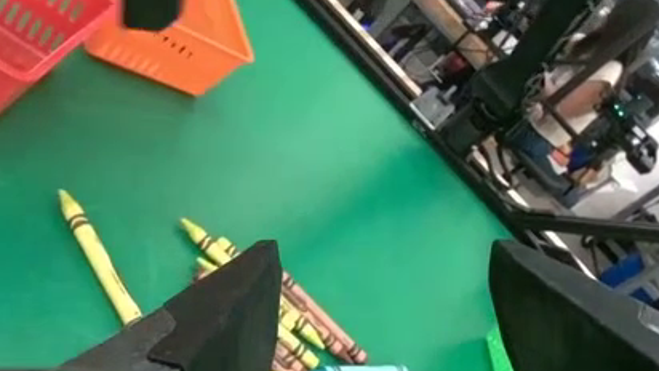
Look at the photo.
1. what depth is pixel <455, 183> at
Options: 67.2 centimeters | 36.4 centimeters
67.2 centimeters
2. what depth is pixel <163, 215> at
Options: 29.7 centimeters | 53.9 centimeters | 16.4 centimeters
29.7 centimeters
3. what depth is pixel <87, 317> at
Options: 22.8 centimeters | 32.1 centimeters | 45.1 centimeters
22.8 centimeters
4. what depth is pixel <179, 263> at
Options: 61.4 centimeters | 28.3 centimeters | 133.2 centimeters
28.3 centimeters
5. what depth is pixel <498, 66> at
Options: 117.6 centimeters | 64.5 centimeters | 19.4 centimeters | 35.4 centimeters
64.5 centimeters
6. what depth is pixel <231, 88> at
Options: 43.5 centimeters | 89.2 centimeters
43.5 centimeters
